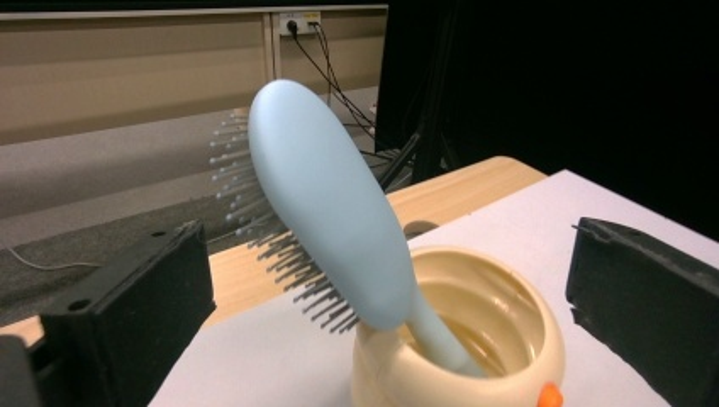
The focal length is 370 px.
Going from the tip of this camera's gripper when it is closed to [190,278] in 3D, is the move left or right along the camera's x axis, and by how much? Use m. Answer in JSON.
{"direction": "left", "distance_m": 0.047}

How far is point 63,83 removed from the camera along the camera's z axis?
116.8 cm

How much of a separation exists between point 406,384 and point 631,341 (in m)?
0.10

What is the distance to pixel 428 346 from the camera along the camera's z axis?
0.19m

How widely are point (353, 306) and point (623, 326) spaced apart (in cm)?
9.1

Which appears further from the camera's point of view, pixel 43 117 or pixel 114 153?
pixel 114 153

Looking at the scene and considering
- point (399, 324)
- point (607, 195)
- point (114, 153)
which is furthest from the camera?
point (114, 153)

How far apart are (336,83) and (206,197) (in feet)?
2.58

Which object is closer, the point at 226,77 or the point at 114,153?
the point at 226,77

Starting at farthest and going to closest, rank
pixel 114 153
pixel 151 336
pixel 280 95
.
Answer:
pixel 114 153, pixel 280 95, pixel 151 336

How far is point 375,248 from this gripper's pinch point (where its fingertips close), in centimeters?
3.2

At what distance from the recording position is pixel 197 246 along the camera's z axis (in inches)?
3.32

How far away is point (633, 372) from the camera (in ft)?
0.89

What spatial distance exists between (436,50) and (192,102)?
37.23 inches

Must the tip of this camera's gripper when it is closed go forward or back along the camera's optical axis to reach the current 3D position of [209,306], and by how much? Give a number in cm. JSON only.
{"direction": "back", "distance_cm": 2.4}

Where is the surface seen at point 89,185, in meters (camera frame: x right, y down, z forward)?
(-1.189, -0.081, 1.604)

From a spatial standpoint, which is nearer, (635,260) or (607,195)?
(635,260)

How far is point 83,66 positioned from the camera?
3.853ft

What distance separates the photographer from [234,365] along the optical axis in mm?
257

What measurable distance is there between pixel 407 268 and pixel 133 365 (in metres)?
0.12

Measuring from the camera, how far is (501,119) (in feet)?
4.02

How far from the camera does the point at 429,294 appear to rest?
23.2 centimetres

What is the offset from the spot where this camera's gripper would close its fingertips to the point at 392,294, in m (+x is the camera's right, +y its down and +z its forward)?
(0.004, 0.030, 0.038)

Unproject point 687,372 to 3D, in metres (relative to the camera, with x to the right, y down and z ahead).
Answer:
(0.057, 0.029, 0.064)

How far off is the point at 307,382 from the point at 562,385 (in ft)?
0.59

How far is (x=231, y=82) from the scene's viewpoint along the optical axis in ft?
4.85

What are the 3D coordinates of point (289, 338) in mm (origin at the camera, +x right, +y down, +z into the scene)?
(-53, 101, 277)
